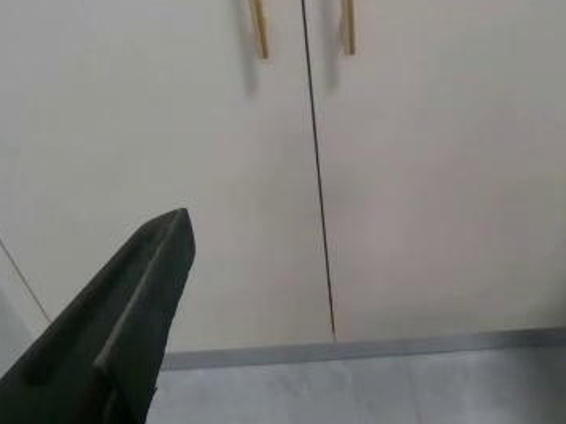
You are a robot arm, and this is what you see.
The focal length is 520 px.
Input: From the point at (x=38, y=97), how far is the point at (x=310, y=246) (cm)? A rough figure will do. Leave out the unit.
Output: 35
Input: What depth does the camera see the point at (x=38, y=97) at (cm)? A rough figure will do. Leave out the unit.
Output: 58
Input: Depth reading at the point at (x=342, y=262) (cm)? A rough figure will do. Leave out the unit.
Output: 70
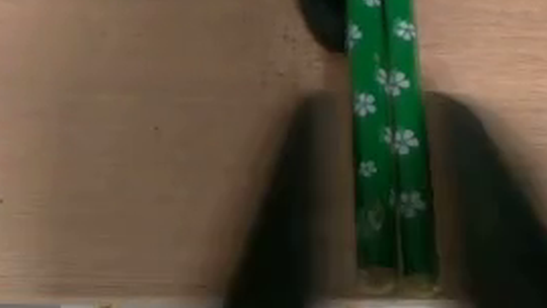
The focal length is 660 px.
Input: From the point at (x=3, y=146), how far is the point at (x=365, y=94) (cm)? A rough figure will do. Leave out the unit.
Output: 9
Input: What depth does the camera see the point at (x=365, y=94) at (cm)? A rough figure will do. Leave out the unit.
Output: 13
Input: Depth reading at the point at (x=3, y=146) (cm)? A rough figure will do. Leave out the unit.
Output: 16
